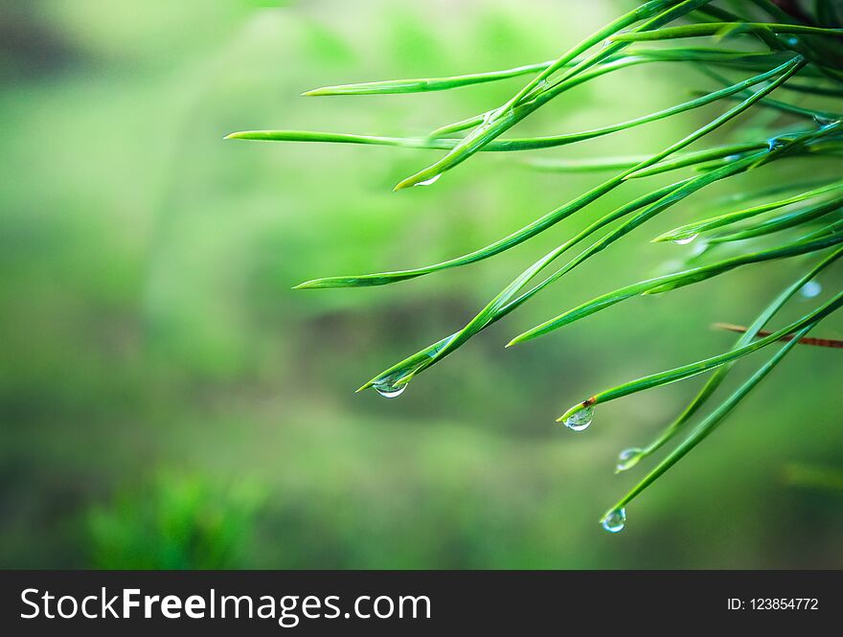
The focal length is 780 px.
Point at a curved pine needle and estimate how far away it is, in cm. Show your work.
Location: (508, 144)
Edges: (228, 136), (780, 67)
Size in the image = √((780 − 228)² + (136 − 67)²) = 556 px
Physical size ≈ 5.0 cm
Depth = focal length × physical size / size in the image = 780 × 5.0 / 556 = 7.0 cm
